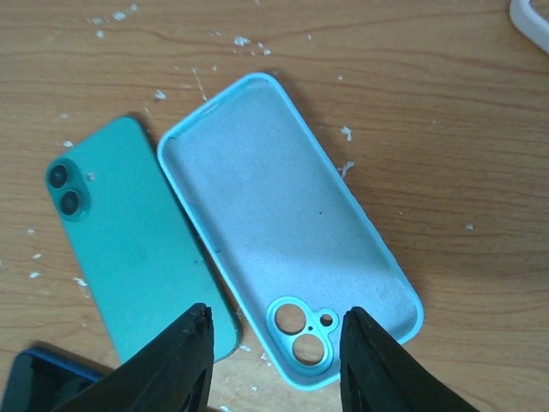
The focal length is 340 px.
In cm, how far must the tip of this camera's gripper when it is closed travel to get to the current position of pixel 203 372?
2.4

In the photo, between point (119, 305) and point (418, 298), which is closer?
point (418, 298)

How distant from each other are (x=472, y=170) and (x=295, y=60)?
10.6 centimetres

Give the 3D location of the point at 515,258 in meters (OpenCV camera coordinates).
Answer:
(0.113, 0.025, 0.155)

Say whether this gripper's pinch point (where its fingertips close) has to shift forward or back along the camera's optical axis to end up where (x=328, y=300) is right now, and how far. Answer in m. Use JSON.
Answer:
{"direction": "forward", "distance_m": 0.074}

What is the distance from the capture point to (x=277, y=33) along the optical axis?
18.4 centimetres

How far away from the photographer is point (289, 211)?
17.6 cm

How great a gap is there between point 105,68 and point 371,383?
0.22 meters

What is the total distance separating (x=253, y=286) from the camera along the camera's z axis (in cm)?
17.7

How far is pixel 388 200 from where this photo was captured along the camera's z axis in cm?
16.7

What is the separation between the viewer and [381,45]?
172 mm

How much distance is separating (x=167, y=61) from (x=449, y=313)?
203 millimetres

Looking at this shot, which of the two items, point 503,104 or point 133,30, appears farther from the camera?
point 133,30

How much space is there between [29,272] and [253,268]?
14.5cm

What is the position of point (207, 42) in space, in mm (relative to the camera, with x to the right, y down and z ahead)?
(-39, -93, 192)

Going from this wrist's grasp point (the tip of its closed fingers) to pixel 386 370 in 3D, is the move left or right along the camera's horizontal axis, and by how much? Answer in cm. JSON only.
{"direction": "right", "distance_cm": 1.9}

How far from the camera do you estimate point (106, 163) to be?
0.19m

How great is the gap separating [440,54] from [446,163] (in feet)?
0.18

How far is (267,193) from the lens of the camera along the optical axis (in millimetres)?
178

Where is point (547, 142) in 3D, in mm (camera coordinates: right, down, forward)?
(127, -29, 155)

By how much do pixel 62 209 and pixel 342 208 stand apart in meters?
0.16

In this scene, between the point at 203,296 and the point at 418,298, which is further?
the point at 203,296

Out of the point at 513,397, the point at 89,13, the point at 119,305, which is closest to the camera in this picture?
the point at 513,397

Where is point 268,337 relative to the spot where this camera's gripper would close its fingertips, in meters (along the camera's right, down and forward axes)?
(-0.004, 0.035, 0.075)

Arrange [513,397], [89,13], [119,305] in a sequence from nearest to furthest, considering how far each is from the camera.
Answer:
[513,397] → [119,305] → [89,13]

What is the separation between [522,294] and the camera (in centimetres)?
15.4

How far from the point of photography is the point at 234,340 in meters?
0.17
